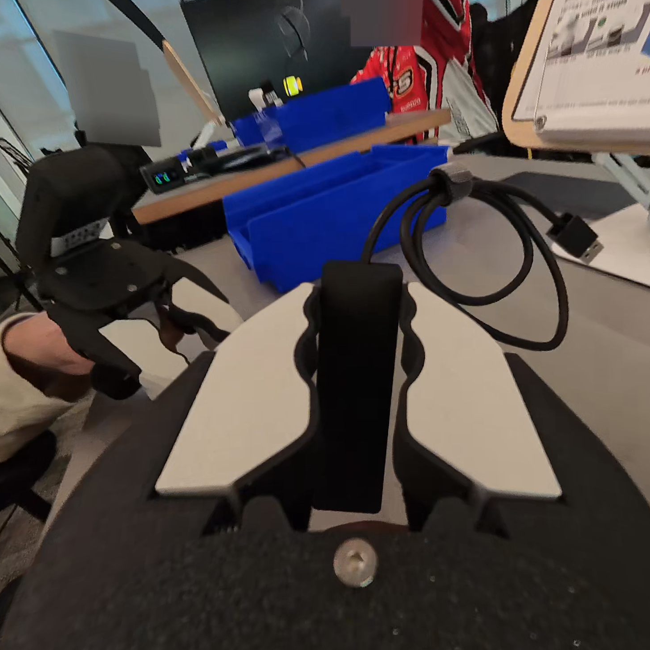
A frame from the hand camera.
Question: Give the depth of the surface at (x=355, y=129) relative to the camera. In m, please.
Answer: 0.864 meters.

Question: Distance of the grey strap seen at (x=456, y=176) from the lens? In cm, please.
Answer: 13.4 centimeters.

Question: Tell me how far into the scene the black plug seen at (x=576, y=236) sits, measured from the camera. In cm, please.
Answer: 17.1 centimeters.

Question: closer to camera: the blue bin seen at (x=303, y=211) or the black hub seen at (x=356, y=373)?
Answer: The black hub.

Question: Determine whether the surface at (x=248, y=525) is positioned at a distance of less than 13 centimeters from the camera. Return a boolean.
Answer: True

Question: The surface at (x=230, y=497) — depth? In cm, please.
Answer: 6.5 centimeters.

